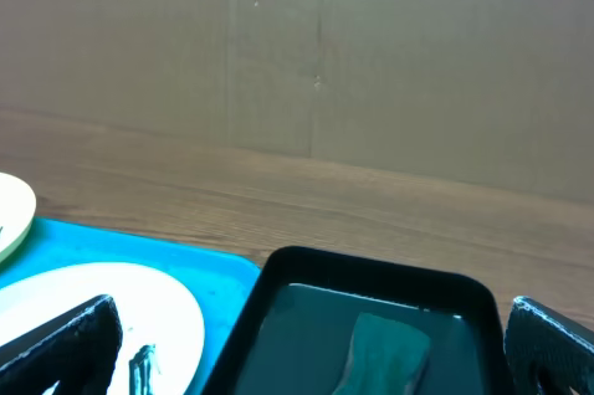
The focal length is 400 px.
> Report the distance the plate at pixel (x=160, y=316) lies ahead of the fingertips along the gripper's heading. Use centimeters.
about 17.1 cm
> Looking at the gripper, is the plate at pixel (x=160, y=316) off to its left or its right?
left
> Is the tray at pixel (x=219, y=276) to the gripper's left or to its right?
left
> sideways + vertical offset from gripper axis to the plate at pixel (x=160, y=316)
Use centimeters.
12.1 cm to the left; 16.9 cm down
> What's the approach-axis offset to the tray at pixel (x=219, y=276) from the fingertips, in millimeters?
about 230 mm
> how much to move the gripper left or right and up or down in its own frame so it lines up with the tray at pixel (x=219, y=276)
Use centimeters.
8.7 cm to the left; 17.7 cm down
